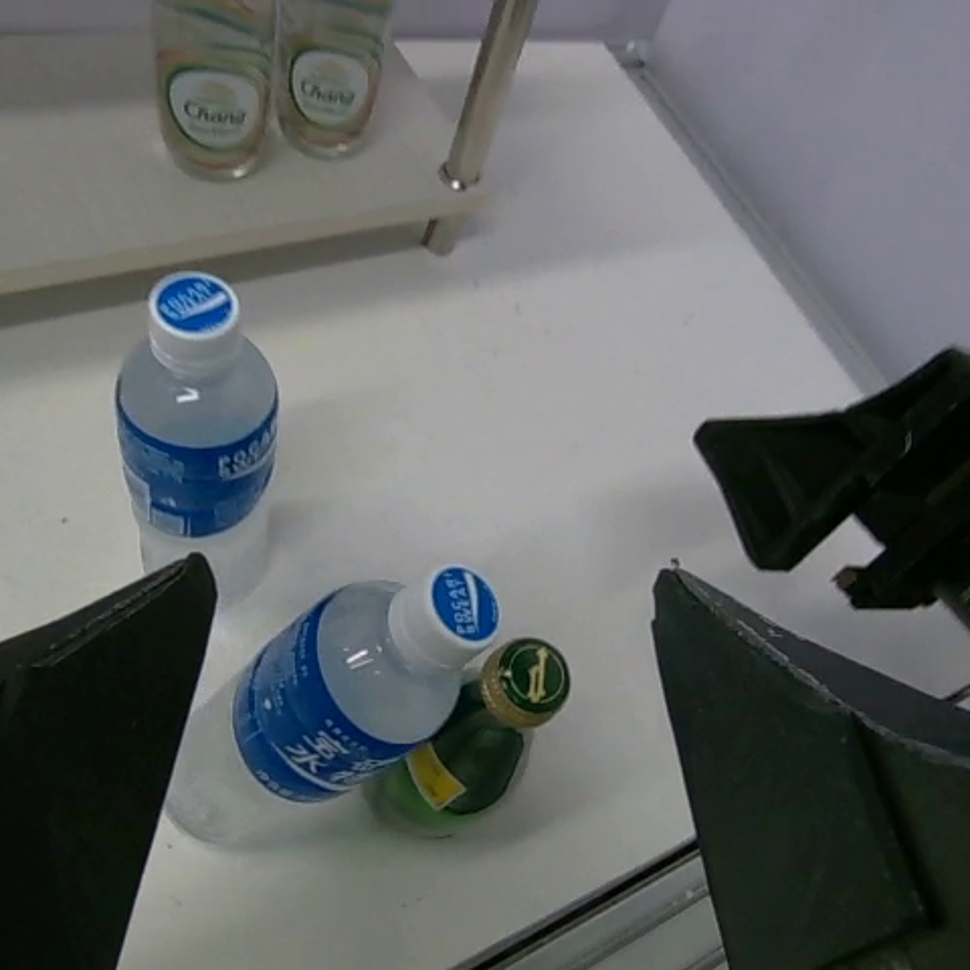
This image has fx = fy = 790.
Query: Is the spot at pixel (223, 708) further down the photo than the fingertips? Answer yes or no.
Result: Yes.
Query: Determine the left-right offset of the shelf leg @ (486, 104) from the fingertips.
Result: Roughly 1.6 centimetres right for the shelf leg @ (486, 104).
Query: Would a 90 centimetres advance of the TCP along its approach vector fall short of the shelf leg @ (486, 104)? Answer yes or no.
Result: No
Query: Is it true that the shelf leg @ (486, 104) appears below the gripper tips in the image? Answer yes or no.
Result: No.
